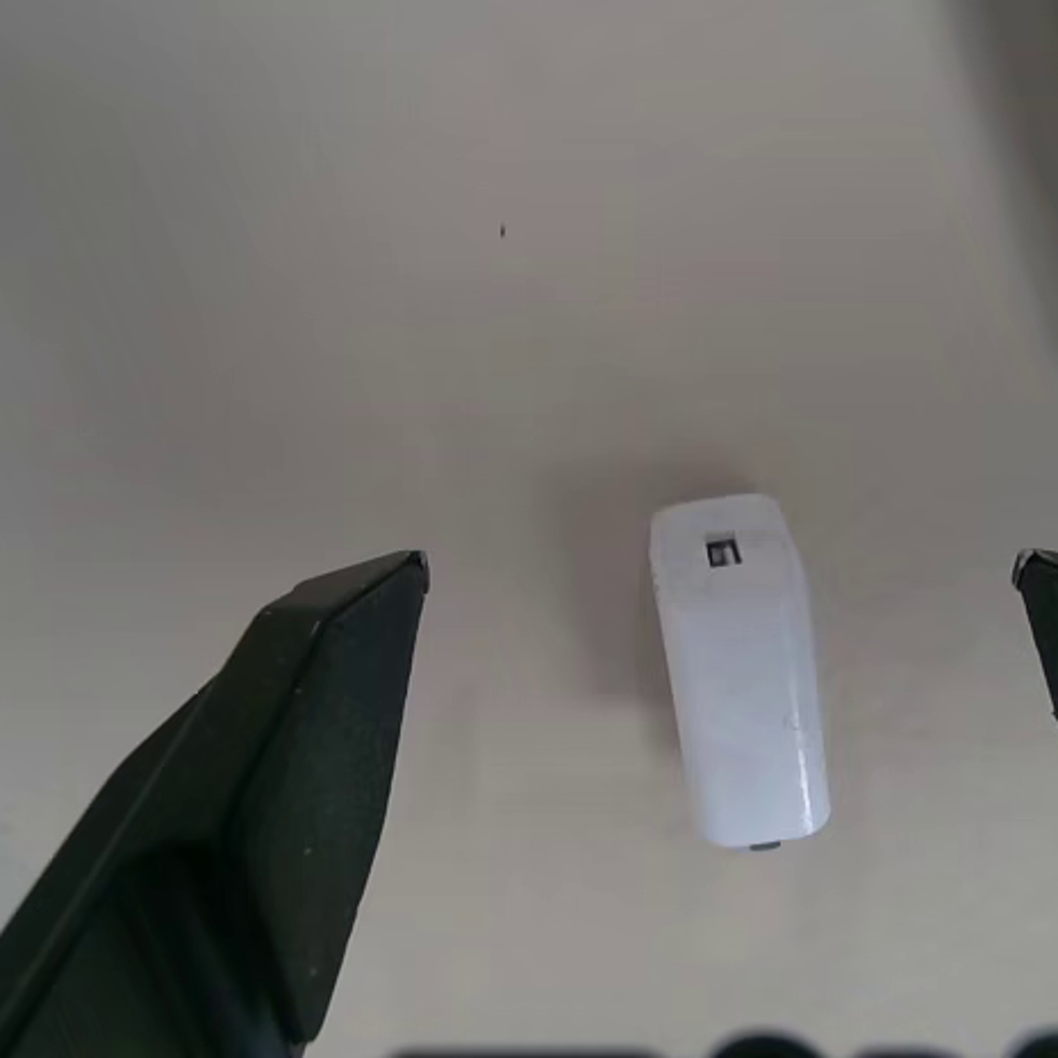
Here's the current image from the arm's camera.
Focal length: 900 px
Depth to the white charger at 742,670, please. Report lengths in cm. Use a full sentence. The distance between the lens and the white charger at 742,670 is 13.6 centimetres.
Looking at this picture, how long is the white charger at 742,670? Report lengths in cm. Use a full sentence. Measured along its longest side, the white charger at 742,670 is about 5.7 centimetres.
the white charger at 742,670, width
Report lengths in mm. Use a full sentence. The width of the white charger at 742,670 is 22 millimetres.
